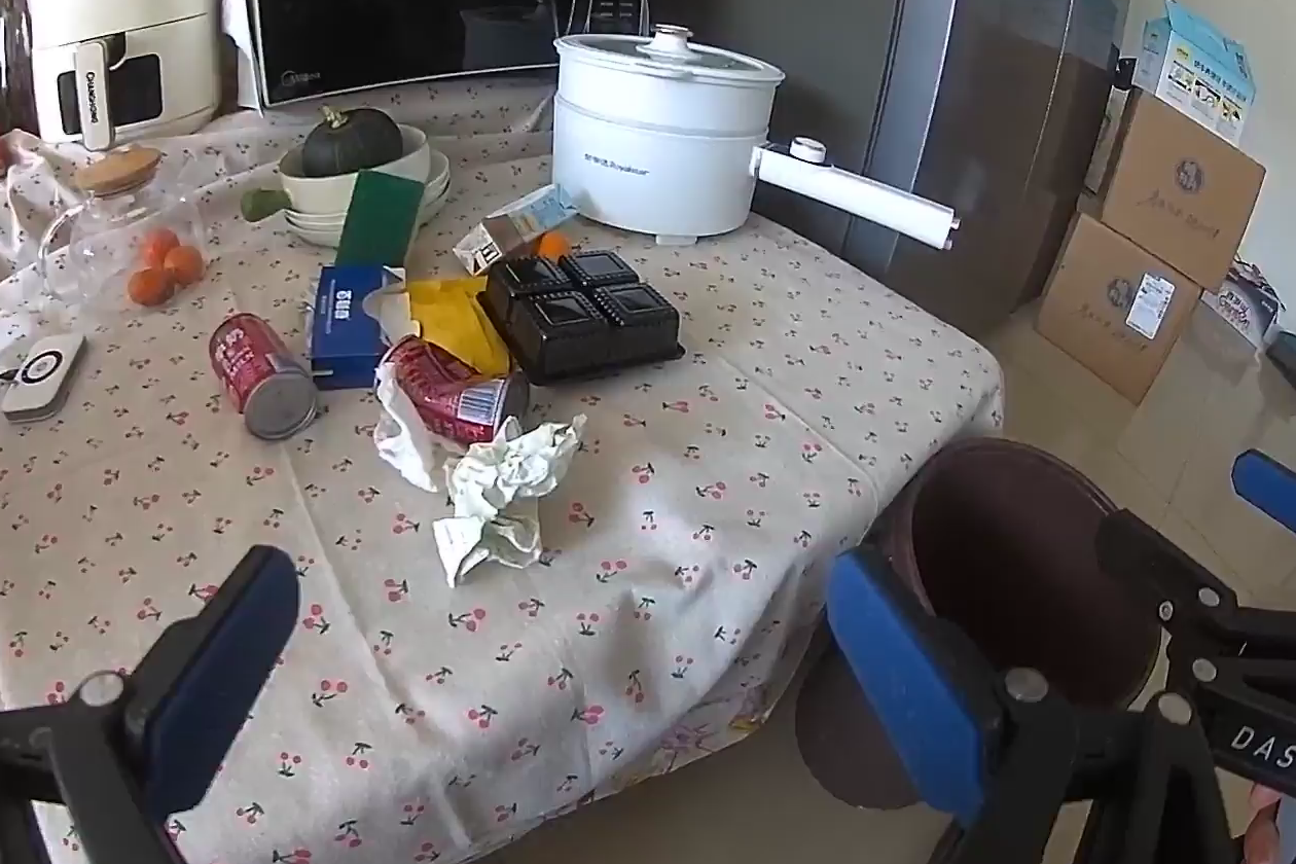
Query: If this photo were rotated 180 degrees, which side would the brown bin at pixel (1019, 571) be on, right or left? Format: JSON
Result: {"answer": "left"}
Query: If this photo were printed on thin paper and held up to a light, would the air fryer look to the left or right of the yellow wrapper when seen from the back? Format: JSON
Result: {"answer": "right"}
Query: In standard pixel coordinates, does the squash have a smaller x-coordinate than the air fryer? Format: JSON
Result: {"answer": "no"}
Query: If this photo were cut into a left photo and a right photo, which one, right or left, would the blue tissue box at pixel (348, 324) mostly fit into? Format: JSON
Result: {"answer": "left"}
